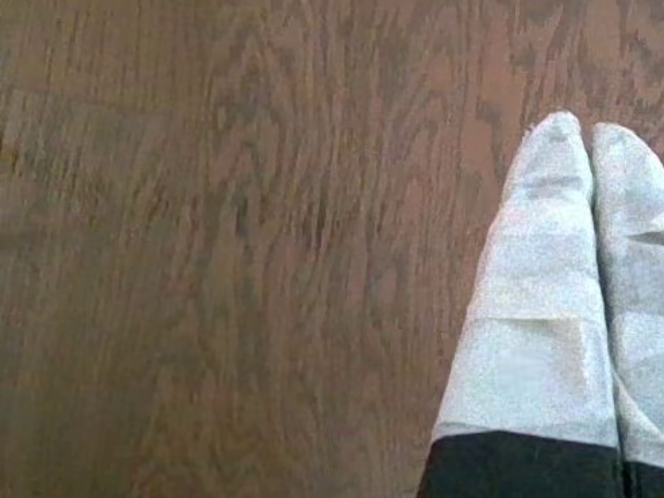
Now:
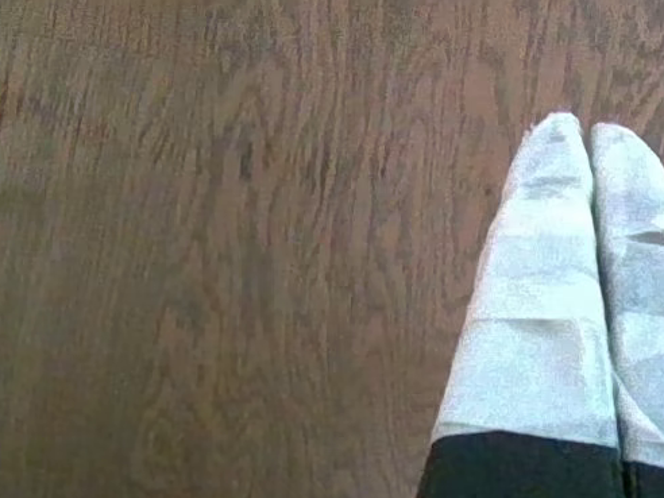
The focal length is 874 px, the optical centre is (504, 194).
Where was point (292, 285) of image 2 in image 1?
[287, 341]
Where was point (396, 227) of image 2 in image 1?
[391, 283]
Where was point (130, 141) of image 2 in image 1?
[125, 196]
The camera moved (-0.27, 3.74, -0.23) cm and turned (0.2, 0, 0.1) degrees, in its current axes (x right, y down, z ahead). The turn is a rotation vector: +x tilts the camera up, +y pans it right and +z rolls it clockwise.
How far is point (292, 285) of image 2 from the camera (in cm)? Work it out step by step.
In image 1: (287, 341)
Lens distortion: small
With the camera's turn undone = (287, 341) rotated by (-0.2, 0, -0.1) degrees = (287, 345)
Disparity in y = 345 − 285 = 60 px
Pixels from centre = 345 − 194 = 151 px
Depth = (focal length × move down − pixels from centre × move ahead) / disparity = (874 × 3.74 − 151 × (-0.23)) / 60 = (3268.76 − (-34.73)) / 60 = 3303.49 / 60 = 55.1 cm
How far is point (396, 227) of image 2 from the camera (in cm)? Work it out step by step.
In image 1: (391, 283)
Lens distortion: small
With the camera's turn undone = (391, 283) rotated by (-0.2, 0, -0.1) degrees = (391, 286)
Disparity in y = 286 − 227 = 59 px
Pixels from centre = 286 − 194 = 92 px
Depth = (focal length × move down − pixels from centre × move ahead) / disparity = (874 × 3.74 − 92 × (-0.23)) / 59 = (3268.76 − (-21.16)) / 59 = 3289.92 / 59 = 55.8 cm
